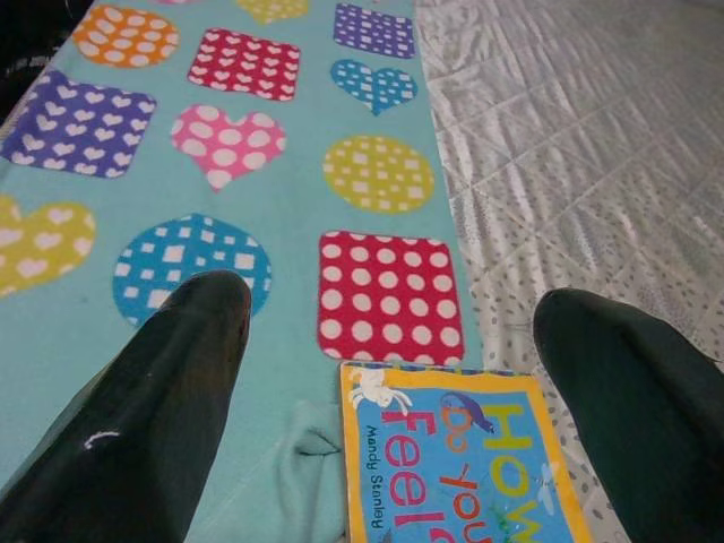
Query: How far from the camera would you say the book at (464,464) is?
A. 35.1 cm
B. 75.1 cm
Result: A.
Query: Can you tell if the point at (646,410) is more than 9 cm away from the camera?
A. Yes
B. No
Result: B.
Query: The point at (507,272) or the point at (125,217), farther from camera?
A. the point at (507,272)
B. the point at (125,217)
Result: A.
